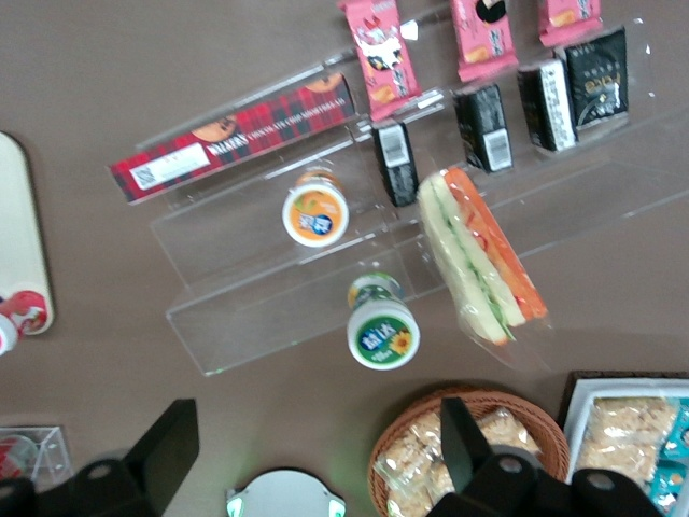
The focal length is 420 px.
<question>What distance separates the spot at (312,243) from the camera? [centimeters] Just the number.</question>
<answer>35.8</answer>
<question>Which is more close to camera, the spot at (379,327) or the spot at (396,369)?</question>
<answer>spot at (379,327)</answer>
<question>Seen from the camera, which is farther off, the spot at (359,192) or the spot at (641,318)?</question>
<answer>spot at (641,318)</answer>
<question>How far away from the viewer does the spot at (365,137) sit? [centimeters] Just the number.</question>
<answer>46.2</answer>
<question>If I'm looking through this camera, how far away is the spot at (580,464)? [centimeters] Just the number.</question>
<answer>61.6</answer>
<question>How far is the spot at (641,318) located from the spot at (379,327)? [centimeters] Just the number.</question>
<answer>47.2</answer>
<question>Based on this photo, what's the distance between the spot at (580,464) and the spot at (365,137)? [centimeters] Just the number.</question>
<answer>57.4</answer>
